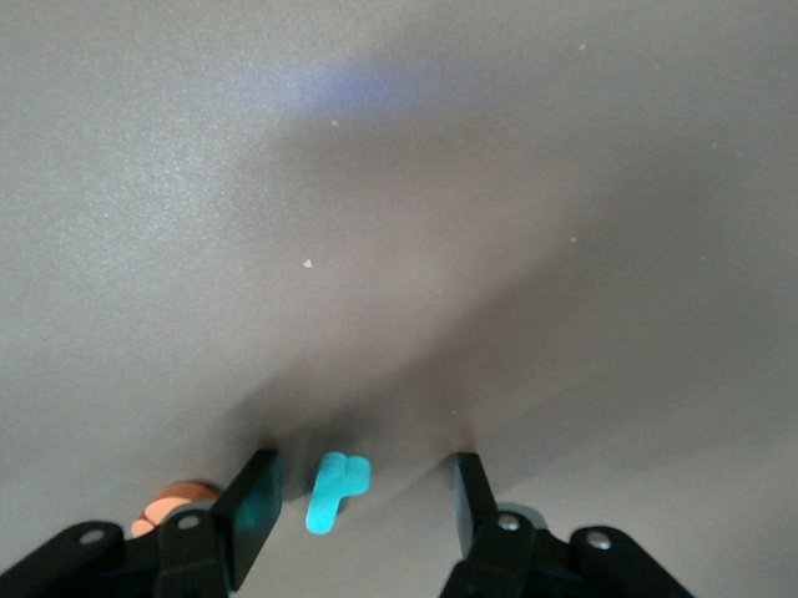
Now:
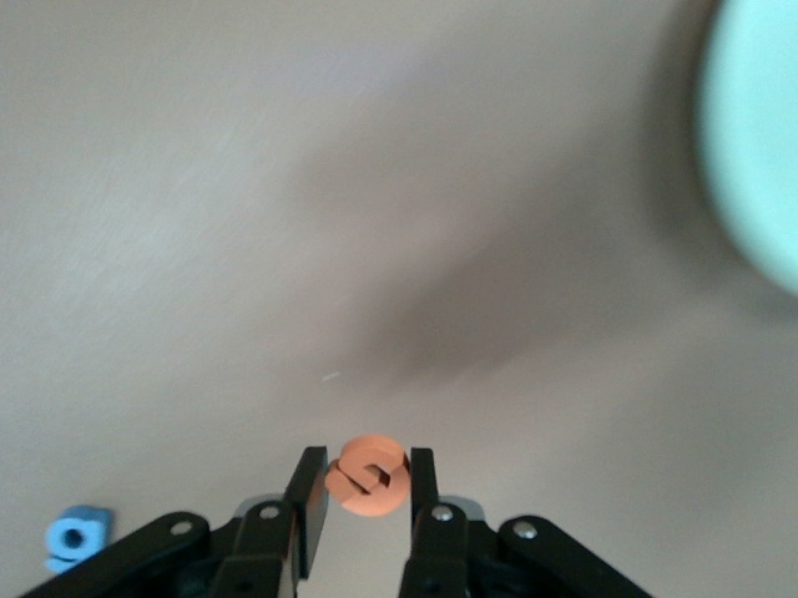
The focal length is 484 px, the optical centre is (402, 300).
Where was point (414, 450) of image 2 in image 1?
on the gripper
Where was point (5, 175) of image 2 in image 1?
out of view
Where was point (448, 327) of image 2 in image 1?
[515, 193]
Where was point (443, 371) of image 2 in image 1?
[499, 274]
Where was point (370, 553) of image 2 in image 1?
[358, 564]
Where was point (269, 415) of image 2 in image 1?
[205, 325]
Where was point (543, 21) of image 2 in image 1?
out of view
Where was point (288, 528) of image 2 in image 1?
on the gripper
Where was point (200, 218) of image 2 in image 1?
out of view
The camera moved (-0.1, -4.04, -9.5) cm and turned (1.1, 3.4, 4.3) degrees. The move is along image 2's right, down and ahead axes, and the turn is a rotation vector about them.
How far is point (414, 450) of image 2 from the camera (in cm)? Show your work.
In image 1: it moves with the camera, so can't triangulate
Depth ≈ 15.2 cm
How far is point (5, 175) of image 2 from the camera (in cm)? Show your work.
In image 1: out of view, so can't triangulate
Depth ≈ 19.1 cm
